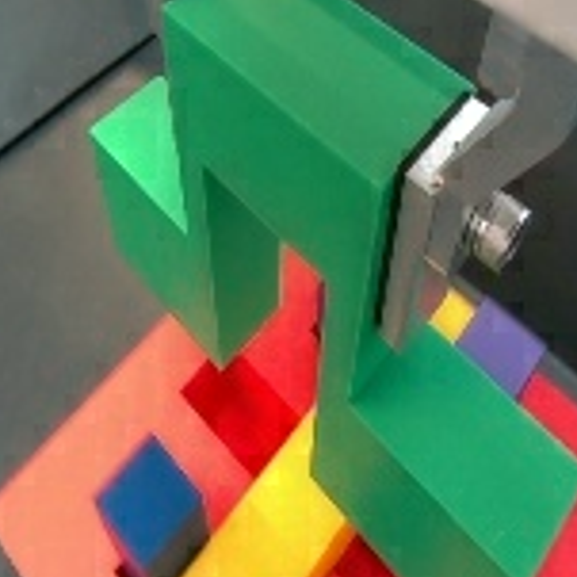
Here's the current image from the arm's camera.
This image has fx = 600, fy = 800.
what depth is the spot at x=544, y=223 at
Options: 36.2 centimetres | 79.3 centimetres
36.2 centimetres
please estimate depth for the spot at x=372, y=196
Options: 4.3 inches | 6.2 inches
4.3 inches
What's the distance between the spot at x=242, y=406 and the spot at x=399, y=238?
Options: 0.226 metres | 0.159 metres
0.226 metres
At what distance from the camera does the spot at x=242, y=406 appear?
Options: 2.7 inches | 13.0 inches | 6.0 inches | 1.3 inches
13.0 inches
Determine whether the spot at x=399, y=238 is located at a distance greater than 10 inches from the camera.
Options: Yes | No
No
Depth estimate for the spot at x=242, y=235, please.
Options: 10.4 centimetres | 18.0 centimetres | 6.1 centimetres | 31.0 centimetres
18.0 centimetres
